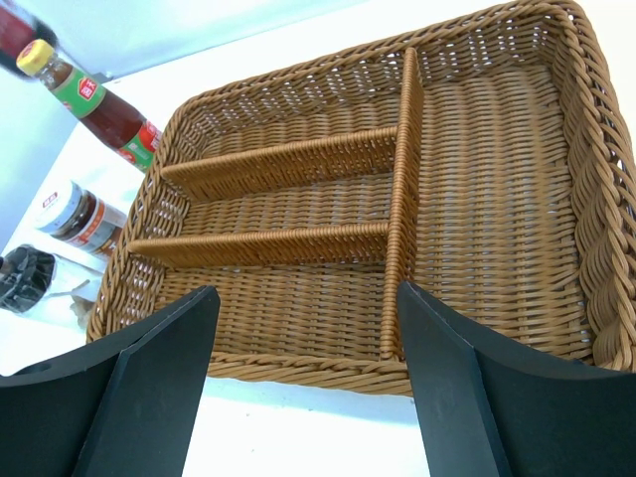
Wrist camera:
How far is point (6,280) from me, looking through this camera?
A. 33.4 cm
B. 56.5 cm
A. 33.4 cm
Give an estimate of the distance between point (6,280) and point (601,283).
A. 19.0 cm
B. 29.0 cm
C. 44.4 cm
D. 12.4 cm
C. 44.4 cm
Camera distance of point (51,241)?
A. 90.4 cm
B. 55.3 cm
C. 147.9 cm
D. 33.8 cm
B. 55.3 cm
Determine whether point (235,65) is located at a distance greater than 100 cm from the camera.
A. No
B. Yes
A. No
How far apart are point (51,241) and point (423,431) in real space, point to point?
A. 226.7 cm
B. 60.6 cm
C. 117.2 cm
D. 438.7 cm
B. 60.6 cm
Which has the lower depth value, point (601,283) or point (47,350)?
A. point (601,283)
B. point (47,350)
A. point (601,283)
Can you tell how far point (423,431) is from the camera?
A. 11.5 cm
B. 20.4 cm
A. 11.5 cm
